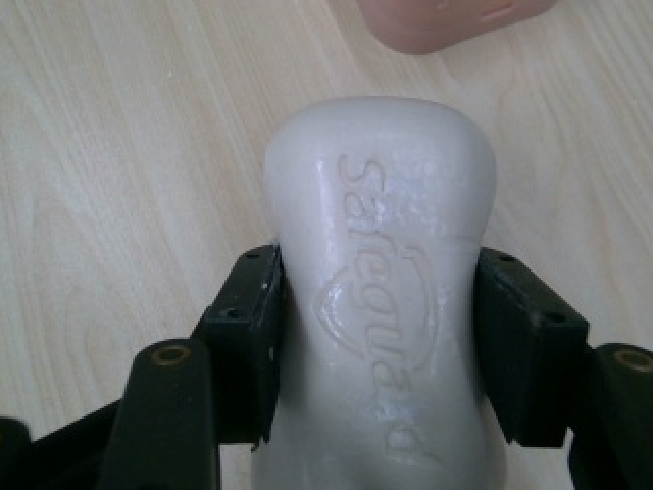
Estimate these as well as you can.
Which is nearer to us in this shot, point <184, 135> or the embossed white soap bar located at <380, 266>?
Answer: The embossed white soap bar located at <380, 266>
Is it more than 10 cm from the camera to point <247, 268>? (Y/N)
Answer: N
I want to know how far point <141, 54> is from the camera.
Answer: About 17.2 cm
Is it more than 30 cm from the camera to point <137, 295>? (Y/N)
Answer: N
What's the depth to point <468, 462>?
Answer: About 6.8 cm
Is point <300, 62> more than 40 cm from where the picture was taken? (Y/N)
Answer: N
Estimate depth: point <315, 176>.
Answer: About 7.5 cm
